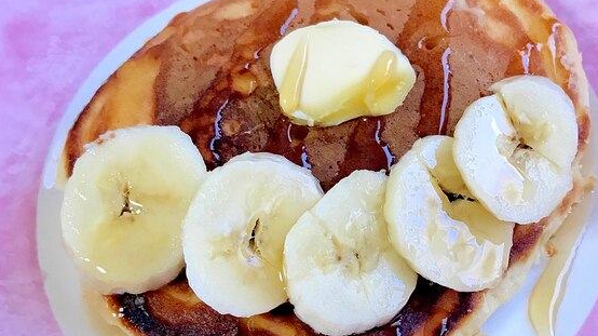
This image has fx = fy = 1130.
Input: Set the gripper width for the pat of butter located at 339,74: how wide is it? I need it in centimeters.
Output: 3.1 cm
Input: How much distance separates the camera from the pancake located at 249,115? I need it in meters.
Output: 0.258 m
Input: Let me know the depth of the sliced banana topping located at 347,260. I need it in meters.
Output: 0.232 m
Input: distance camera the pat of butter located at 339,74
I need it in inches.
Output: 9.9 in
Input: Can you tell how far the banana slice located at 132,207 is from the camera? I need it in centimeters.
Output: 24.2 cm
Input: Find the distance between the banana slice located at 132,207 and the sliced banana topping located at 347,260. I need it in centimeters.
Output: 4.8 cm
